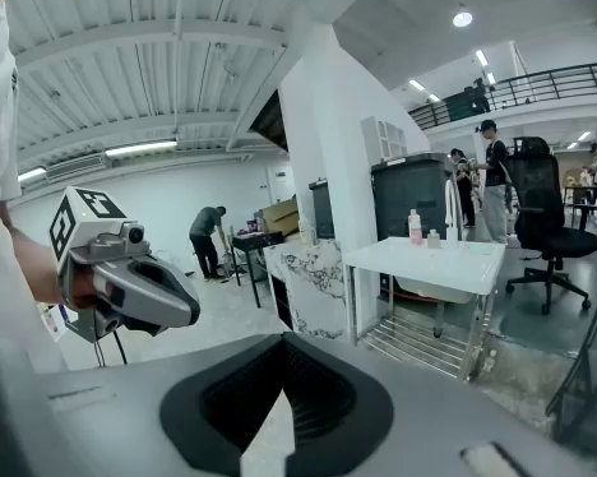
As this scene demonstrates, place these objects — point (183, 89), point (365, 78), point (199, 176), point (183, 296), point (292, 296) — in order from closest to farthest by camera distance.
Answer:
point (183, 296), point (292, 296), point (183, 89), point (365, 78), point (199, 176)

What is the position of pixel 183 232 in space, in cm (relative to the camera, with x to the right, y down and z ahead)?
(-257.1, -14.1, 387.4)

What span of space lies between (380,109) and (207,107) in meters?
2.78

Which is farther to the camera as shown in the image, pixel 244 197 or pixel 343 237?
pixel 244 197

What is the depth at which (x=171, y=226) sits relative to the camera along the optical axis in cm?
375.5

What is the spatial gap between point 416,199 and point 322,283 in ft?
2.88

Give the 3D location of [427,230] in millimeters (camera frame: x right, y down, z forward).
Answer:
(858, -59, 1151)

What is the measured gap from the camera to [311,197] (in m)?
2.12

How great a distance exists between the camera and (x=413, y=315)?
1.16 m

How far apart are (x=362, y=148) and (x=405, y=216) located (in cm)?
57.0

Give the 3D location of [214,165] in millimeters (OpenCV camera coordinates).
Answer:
(-1954, -1748, 4154)

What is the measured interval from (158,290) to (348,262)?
0.96 meters

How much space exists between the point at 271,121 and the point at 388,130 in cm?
195.5

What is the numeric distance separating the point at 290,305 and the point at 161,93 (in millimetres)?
2983

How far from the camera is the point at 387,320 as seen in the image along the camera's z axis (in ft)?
4.12

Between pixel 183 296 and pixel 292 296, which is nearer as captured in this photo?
pixel 183 296

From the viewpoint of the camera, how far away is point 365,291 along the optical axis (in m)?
1.39

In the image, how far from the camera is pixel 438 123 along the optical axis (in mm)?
4606

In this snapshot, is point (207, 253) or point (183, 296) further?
point (207, 253)

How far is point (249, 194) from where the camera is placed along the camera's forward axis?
4.56 meters

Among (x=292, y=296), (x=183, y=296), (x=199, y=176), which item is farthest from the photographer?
(x=199, y=176)

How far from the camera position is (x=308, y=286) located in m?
1.32

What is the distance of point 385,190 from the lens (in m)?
1.34
